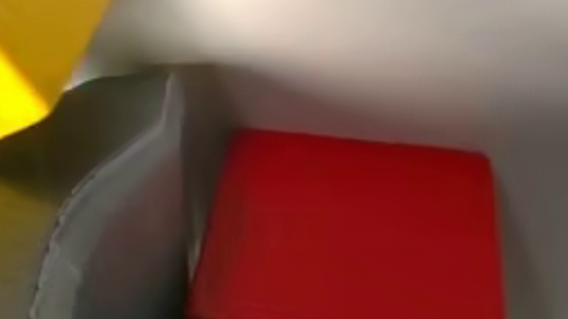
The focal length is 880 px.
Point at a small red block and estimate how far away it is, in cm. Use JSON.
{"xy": [346, 295], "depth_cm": 11.0}
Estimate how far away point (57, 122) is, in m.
0.107
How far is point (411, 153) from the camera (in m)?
0.132
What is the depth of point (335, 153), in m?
0.132
